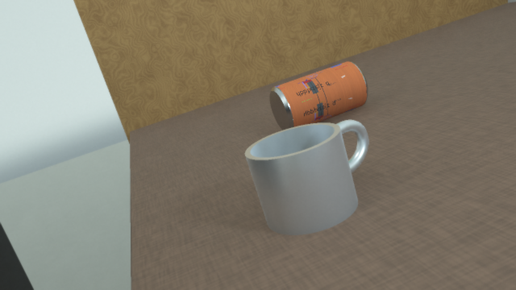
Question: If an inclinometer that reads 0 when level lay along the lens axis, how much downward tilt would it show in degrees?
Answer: 15°.

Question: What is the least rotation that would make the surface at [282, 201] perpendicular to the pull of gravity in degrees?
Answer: 89°.

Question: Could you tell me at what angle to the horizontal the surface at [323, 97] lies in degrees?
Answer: 84°.

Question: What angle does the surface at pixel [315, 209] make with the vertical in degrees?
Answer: 0°.

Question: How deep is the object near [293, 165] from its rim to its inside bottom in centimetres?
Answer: 5.3 cm.

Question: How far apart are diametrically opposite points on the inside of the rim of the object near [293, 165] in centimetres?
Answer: 6.7 cm.

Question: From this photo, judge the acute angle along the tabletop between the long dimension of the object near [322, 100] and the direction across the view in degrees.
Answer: 19°.

